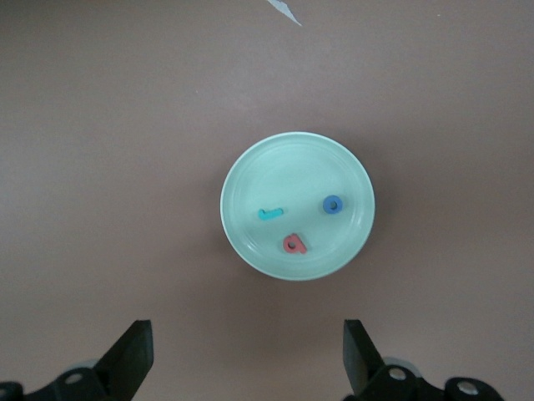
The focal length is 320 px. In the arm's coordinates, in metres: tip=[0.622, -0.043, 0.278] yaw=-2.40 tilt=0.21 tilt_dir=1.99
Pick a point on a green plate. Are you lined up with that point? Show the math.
Green plate: at (277, 187)
Going straight down, the gripper lands at: (275, 191)
Gap right in the picture: about 0.003 m
Gap up in the picture: about 0.005 m
Picture right, in the arm's axes = (cos(yaw), sin(yaw)) = (cos(-2.40), sin(-2.40)) = (-0.737, -0.675)
Picture up, in the arm's axes = (-sin(yaw), cos(yaw)) = (0.675, -0.737)
Move = gap right * picture right + gap up * picture up = 0.003 * (-0.737, -0.675) + 0.005 * (0.675, -0.737) = (0.001, -0.006) m
Goal = tip + move = (0.622, -0.043) + (0.001, -0.006) = (0.623, -0.049) m
Length of the move = sqrt(0.001^2 + (-0.006)^2) = 0.006 m
Lined up (within 0.02 m)? 0.006 < 0.02, so yes
